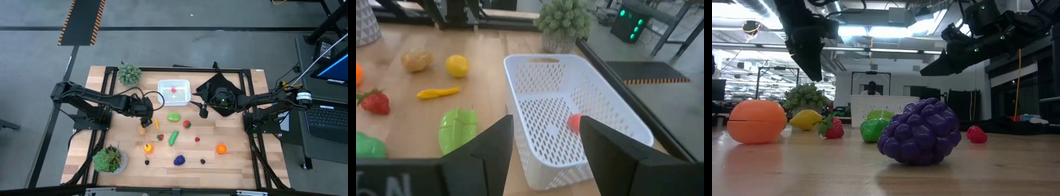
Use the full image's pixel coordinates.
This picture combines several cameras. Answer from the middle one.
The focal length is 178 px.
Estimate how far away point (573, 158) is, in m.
0.265
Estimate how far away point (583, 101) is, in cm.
32.3
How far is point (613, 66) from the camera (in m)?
2.338
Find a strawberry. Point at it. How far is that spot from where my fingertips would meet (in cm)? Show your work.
Where the fingertips would meet: pixel (546, 127), depth: about 10.9 cm
Strawberry: pixel (375, 102), depth: about 25.4 cm
Ahead = object depth - fingertip depth = 25.4 - 10.9 = 14.5 cm
Right of the fingertips: about -23.3 cm
Down from the fingertips: about -1.1 cm
Straight-line distance = sqrt(ahead^2 + right^2 + down^2) = sqrt(14.5^2 + (-23.3)^2 + (-1.1)^2) = 27.5 cm
